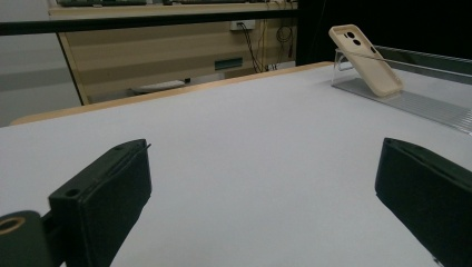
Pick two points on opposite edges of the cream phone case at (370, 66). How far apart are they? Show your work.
True span: about 17.1 cm
Edges: (339, 26), (392, 93)
Span in the image = sqrt((392 - 339)^2 + (93 - 26)^2) = 85 px
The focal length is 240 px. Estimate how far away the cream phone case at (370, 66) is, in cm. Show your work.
Distance = focal length * true span / span in the image = 240 * 17.1 / 85 = 48.3 cm
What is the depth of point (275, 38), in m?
1.718
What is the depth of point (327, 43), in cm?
145.2
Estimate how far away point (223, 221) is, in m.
0.201
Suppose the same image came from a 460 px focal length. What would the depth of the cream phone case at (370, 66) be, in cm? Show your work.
Distance = focal length * true span / span in the image = 460 * 17.1 / 85 = 92.5 cm
